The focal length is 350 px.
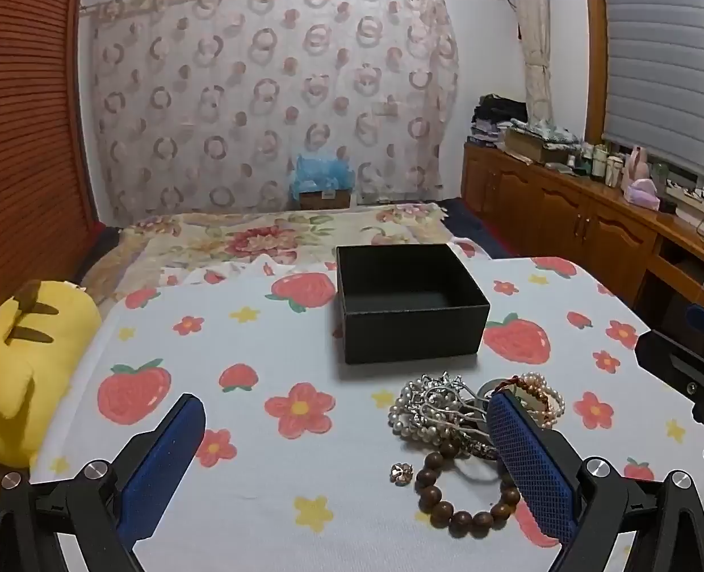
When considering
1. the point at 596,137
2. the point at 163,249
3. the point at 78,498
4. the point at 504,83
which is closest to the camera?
the point at 78,498

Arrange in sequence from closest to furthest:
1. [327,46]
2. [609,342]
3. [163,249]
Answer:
[609,342] < [163,249] < [327,46]

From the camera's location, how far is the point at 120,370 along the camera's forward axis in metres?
0.28

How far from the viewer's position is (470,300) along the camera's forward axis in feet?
1.07

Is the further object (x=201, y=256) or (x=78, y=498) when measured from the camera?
(x=201, y=256)

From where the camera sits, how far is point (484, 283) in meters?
0.43

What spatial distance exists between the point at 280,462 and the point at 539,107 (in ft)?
7.61

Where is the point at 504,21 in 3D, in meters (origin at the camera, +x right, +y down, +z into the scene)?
(1.062, -1.839, 1.733)

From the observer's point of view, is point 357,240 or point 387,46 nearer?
point 357,240

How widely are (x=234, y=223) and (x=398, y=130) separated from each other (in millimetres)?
1266

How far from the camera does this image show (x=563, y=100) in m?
1.65

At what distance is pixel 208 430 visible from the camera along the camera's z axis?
0.24 m

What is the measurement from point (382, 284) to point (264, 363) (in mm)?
165

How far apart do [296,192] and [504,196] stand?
4.063 ft

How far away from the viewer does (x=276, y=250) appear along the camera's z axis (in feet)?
3.85

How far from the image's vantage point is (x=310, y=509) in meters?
0.19

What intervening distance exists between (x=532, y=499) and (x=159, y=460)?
96mm

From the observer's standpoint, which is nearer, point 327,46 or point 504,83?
point 327,46

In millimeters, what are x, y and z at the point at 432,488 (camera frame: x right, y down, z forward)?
(52, 129, 192)

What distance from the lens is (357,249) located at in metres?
0.38

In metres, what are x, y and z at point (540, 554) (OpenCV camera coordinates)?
(0.122, 0.169, 0.148)

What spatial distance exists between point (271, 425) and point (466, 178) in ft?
7.76

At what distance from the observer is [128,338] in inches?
12.92
